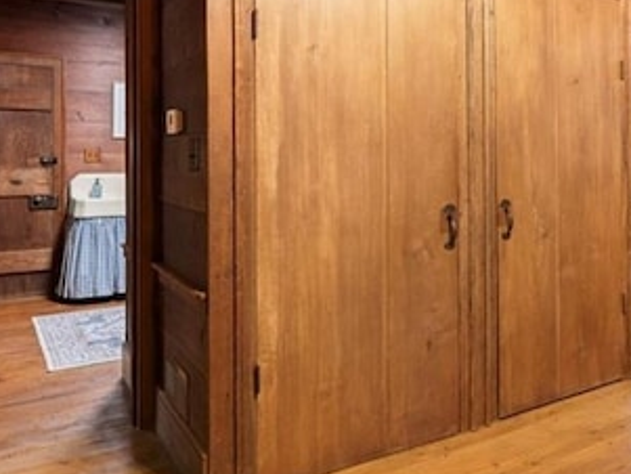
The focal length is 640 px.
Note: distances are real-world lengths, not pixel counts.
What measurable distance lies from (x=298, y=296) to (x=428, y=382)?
66 cm

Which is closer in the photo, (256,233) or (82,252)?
(256,233)

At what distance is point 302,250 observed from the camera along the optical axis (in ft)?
7.51

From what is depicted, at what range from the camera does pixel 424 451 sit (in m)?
2.52

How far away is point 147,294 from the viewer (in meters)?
2.96

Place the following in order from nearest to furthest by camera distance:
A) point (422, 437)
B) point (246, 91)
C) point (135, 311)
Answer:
point (246, 91), point (422, 437), point (135, 311)

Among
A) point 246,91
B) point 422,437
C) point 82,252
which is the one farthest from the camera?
point 82,252

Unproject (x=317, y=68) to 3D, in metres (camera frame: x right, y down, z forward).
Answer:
(0.01, -0.59, 2.23)

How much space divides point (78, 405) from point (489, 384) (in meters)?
1.90

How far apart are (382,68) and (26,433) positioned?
2.12 metres

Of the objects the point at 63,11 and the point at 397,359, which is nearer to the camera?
the point at 397,359

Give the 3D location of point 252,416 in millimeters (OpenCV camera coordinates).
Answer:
(-187, 577, 2270)

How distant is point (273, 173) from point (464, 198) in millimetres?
801

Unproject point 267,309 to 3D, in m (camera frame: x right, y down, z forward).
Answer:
(-0.15, 0.23, 2.26)

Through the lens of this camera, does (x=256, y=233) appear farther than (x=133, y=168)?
No

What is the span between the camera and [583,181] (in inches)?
111

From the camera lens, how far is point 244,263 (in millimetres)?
2197

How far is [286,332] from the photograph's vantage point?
230 centimetres

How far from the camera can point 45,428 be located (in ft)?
10.1

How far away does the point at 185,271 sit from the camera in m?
2.53

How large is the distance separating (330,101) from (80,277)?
3720 millimetres

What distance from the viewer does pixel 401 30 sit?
92.3 inches

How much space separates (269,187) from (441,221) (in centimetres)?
71
